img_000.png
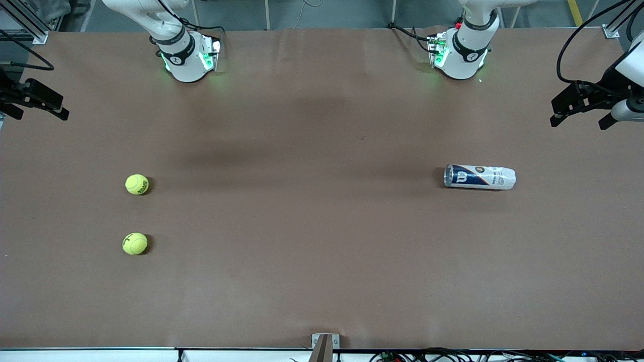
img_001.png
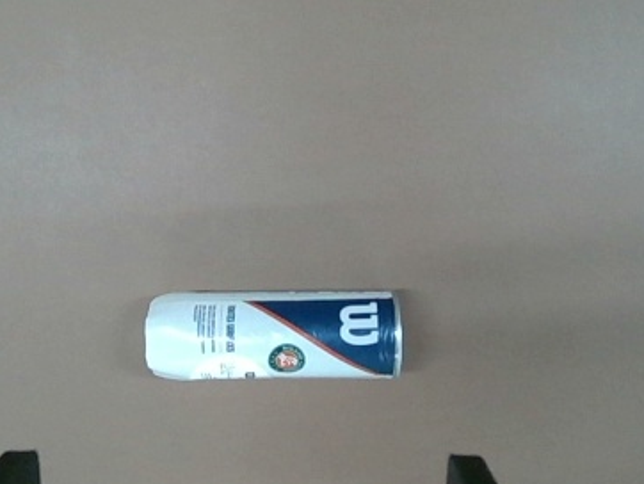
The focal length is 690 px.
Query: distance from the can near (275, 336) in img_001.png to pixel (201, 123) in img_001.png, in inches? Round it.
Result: Straight line: 8 inches.
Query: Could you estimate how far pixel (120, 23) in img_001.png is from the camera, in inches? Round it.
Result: Estimated at 24 inches.
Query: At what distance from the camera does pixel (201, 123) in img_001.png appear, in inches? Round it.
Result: The camera is 24 inches from pixel (201, 123) in img_001.png.
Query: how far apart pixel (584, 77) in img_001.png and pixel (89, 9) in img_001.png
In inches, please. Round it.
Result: Straight line: 17 inches.
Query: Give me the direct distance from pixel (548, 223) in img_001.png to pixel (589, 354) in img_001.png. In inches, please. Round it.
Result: I'd say 5 inches.
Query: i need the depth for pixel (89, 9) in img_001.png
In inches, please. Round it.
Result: Roughly 24 inches from the viewpoint.
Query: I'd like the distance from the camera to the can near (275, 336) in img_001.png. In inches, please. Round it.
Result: Roughly 22 inches.
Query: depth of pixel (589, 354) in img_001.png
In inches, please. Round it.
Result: Approximately 25 inches.
